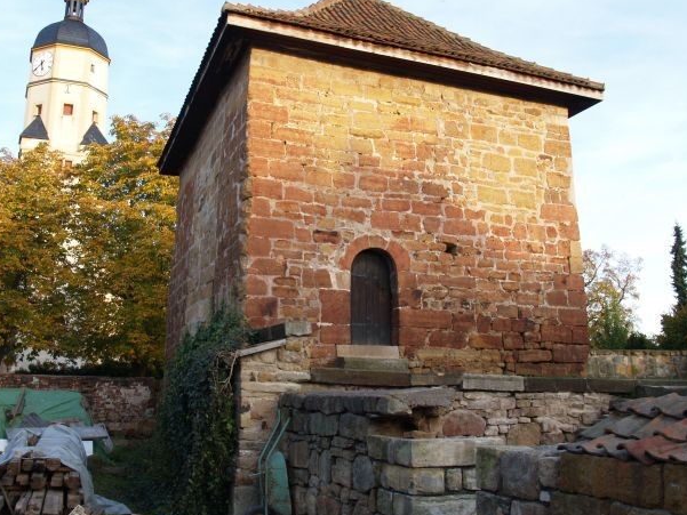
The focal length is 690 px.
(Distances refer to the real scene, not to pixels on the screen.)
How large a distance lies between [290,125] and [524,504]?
21.3 feet

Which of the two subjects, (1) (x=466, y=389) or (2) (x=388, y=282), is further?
(2) (x=388, y=282)

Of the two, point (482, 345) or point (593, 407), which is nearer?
point (593, 407)

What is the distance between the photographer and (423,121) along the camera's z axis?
32.5ft

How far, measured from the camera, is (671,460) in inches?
107

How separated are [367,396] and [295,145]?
14.8 feet

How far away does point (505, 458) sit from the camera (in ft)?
12.2

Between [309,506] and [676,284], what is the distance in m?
37.3

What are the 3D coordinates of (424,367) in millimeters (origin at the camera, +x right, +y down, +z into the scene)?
(1074, 1458, 9246)

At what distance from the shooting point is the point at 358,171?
30.7ft

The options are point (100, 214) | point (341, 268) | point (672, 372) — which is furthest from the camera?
point (100, 214)

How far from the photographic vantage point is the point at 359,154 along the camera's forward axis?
9.42m

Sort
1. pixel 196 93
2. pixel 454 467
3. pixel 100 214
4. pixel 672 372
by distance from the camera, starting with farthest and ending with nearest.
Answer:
pixel 100 214, pixel 672 372, pixel 196 93, pixel 454 467

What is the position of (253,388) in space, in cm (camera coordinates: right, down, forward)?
(-96, 140, 728)

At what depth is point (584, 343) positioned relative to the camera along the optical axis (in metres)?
10.4

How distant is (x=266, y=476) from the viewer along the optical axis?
266 inches

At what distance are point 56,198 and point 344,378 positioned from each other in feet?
59.3

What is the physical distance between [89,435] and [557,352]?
28.1 feet

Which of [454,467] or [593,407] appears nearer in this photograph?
[454,467]

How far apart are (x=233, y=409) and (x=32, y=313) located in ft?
50.9

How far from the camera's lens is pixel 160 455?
30.5 ft

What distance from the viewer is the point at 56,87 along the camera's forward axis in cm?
4452

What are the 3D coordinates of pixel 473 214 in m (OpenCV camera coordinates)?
(1.87, -0.63, 10.00)
